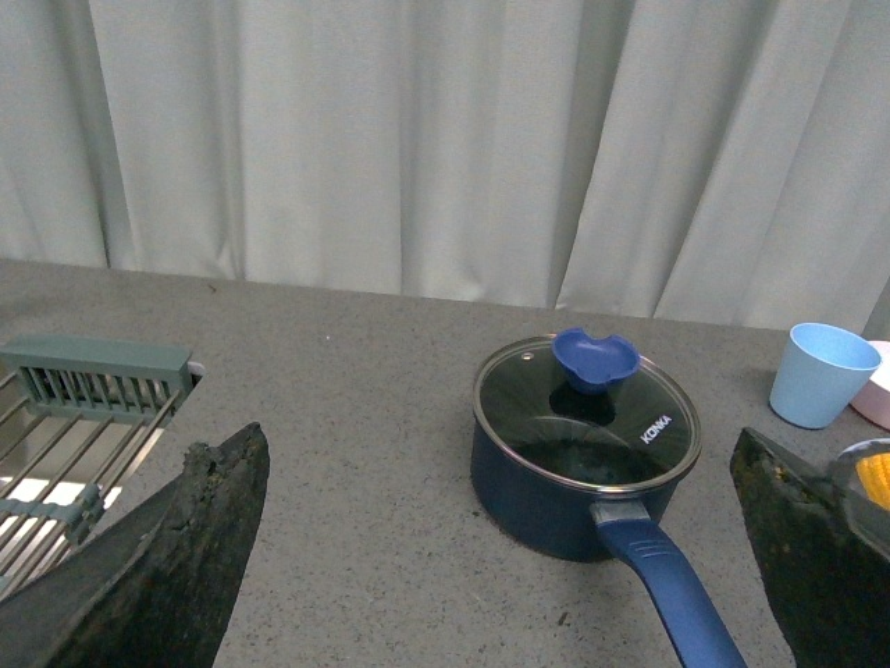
Operator: How far does the TCP still need to travel forward to reach the level of the pot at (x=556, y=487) (cm)? A rough figure will do.
Robot: 18
Operator: Is the pot further left than the gripper is?
Robot: No
